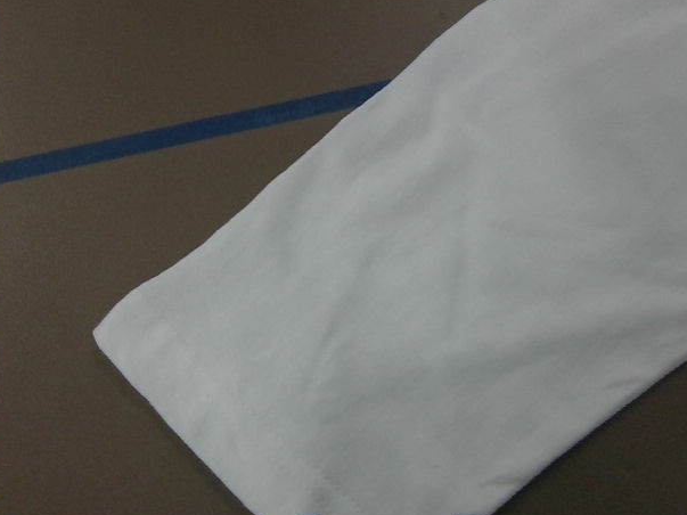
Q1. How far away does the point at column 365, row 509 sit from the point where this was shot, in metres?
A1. 0.159

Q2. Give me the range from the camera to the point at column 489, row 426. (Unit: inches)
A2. 6.6

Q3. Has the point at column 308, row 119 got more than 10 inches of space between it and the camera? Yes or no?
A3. no

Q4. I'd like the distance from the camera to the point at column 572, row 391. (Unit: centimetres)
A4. 16.9

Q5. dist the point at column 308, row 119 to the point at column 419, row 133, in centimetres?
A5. 4.5

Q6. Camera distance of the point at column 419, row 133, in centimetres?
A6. 20.8

